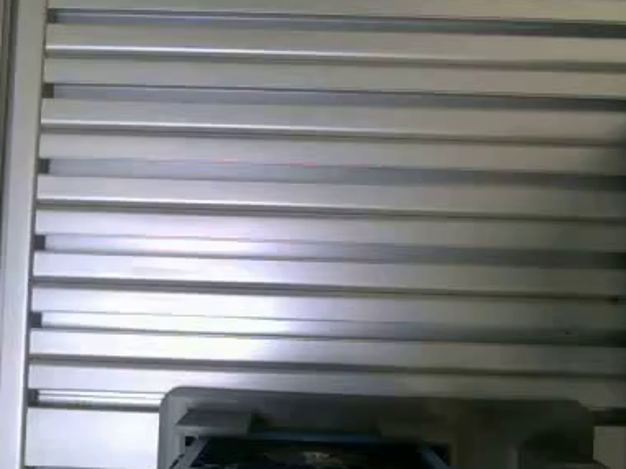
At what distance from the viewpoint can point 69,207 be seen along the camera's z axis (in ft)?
1.09

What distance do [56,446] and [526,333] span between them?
0.807 feet

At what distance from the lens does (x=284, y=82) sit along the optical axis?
0.34 metres

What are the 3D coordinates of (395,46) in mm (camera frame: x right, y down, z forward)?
(43, -97, 339)

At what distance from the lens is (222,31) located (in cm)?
34.0

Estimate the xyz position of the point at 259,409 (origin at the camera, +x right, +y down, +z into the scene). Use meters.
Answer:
(-0.027, 0.087, 0.318)

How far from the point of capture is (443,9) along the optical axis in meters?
0.34

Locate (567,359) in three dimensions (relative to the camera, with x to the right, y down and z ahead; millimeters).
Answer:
(129, 64, 327)

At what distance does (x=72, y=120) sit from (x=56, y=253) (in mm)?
70

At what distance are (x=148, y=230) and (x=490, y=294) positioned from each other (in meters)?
0.18

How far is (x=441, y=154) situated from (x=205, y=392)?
16.9 centimetres

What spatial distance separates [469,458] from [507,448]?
0.064 ft

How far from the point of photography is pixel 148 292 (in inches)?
12.86

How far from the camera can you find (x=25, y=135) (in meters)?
0.33

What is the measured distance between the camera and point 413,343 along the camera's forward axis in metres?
0.33

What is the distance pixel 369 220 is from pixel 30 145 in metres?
0.18

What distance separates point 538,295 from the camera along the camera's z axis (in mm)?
329

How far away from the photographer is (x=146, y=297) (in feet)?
1.07
